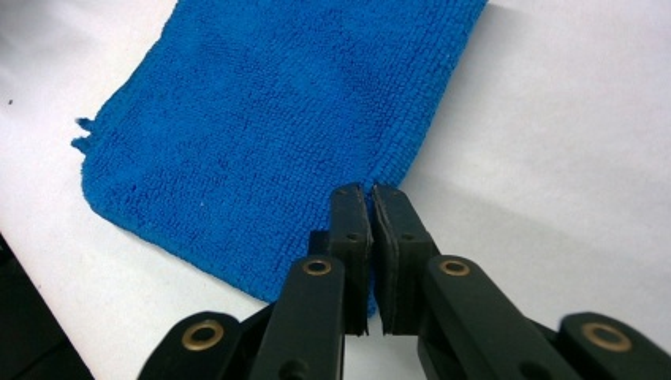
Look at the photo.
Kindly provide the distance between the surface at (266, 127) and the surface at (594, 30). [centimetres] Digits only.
12.7

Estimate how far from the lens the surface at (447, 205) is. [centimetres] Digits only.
12.0

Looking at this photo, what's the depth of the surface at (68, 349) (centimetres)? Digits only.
14.3

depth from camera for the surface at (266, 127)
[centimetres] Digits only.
12.6

